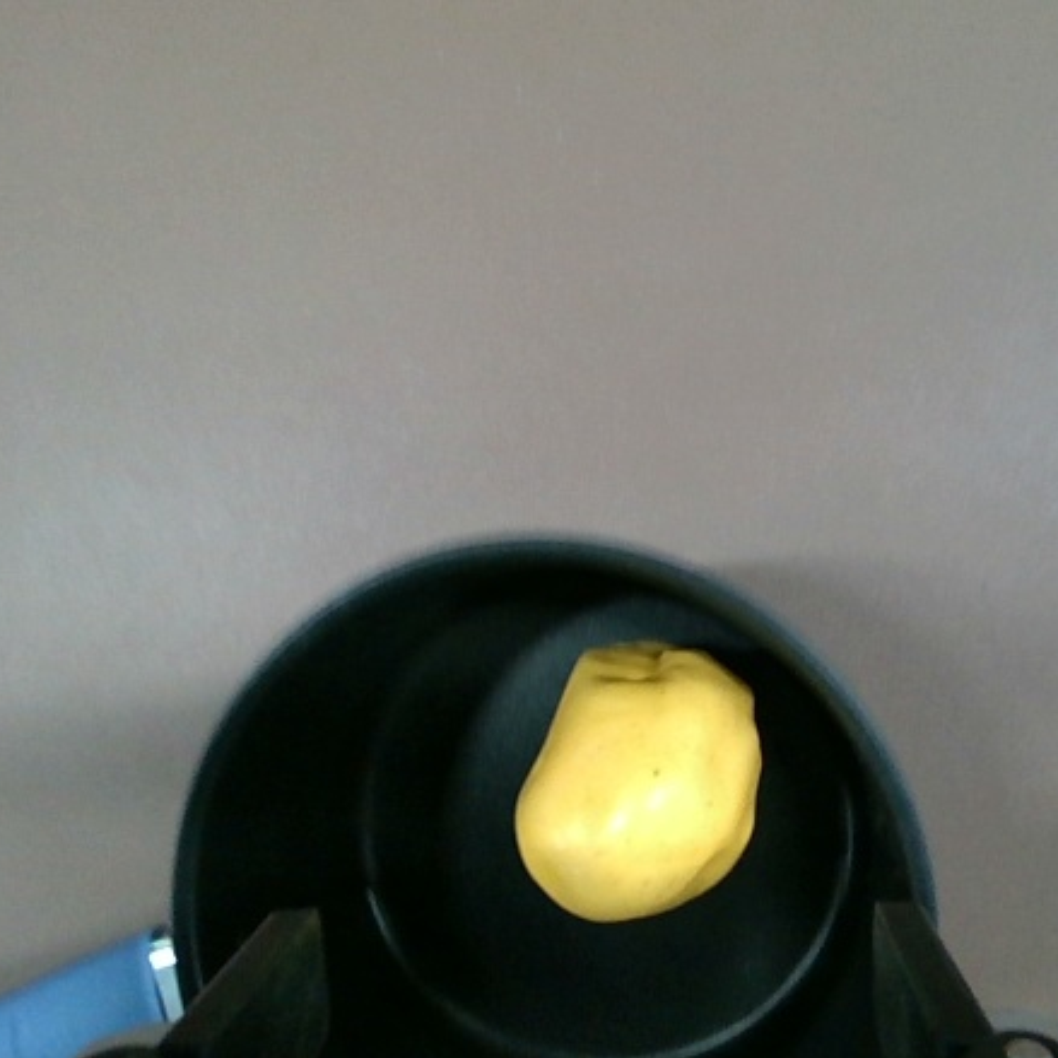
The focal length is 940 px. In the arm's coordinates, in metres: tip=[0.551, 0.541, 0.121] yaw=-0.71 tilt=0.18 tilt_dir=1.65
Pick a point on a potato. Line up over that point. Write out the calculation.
Potato: pixel (637, 784)
Going straight down, the gripper lands at: (638, 850)
Error right in the image ≈ 0.000 m
Error up in the image ≈ 0.014 m
Image right, in the arm's axes = (cos(yaw), sin(yaw)) = (cos(-0.71), sin(-0.71)) = (0.758, -0.652)
Image up, in the arm's axes = (-sin(yaw), cos(yaw)) = (0.652, 0.758)
Move = error right × image right + error up × image up = 0.000 × (0.758, -0.652) + 0.014 × (0.652, 0.758) = (0.009, 0.011) m
Goal = tip + move = (0.551, 0.541) + (0.009, 0.011) = (0.560, 0.552) m
Length of the move = √(0.009² + 0.011²) = 0.014 m
Lined up already (within 0.02 m)? 0.014 < 0.02, so yes
